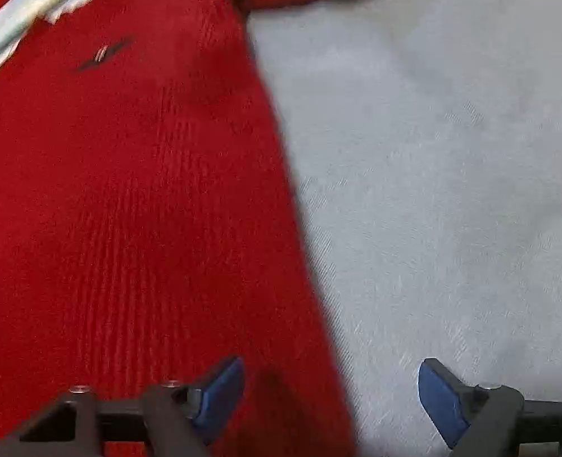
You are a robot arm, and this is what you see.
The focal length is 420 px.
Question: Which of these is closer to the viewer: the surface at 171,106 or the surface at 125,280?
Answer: the surface at 125,280

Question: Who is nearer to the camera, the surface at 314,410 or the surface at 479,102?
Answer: the surface at 314,410

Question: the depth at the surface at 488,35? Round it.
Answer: approximately 24 centimetres

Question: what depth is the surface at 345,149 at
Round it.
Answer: approximately 23 centimetres

